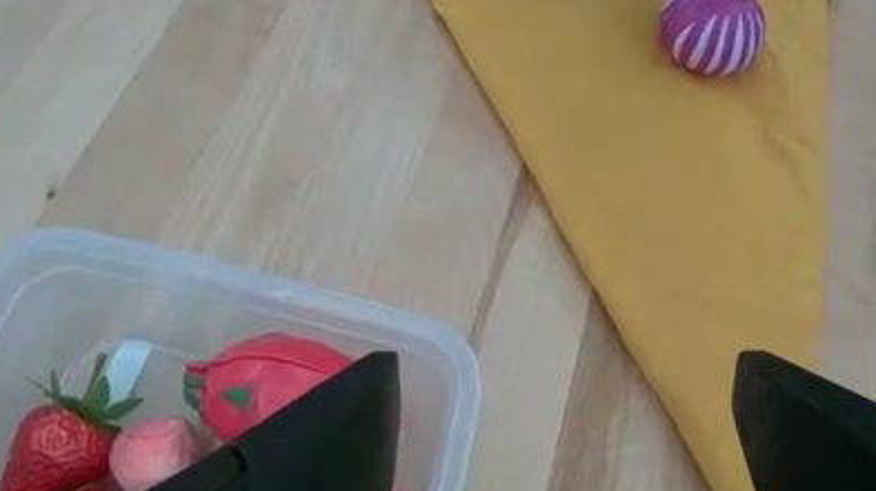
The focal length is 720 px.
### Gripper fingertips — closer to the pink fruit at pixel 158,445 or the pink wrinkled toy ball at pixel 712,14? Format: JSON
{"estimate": "pink fruit"}

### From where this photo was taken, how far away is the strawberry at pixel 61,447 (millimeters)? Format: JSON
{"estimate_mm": 235}

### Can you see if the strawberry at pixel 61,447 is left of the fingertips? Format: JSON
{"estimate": true}

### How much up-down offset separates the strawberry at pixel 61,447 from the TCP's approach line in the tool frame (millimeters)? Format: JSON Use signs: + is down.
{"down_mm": 82}

